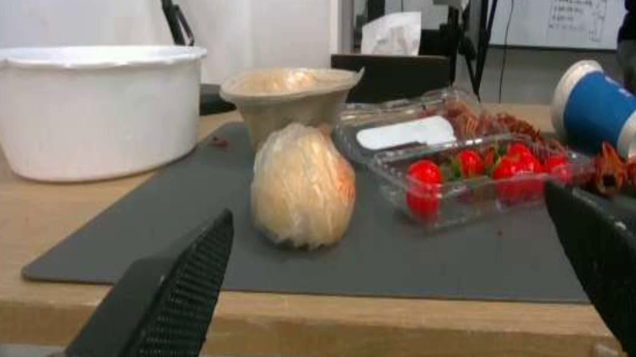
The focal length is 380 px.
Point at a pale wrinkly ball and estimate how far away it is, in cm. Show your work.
Pixel: (302, 189)
Edge pixels: (253, 179), (354, 192)
Apparent span = sqrt((354 - 253)**2 + (192 - 179)**2) = 102 px
Actual span ~ 7.3 cm
Depth = focal length * actual span / apparent span = 380 * 7.3 / 102 = 27.2 cm
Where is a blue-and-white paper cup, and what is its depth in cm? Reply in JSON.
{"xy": [593, 110], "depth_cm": 49.0}
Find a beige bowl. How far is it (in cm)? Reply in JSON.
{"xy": [276, 96], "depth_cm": 38.5}
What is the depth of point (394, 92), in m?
0.730
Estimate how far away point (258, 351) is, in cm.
21.2
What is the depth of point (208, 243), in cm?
10.2
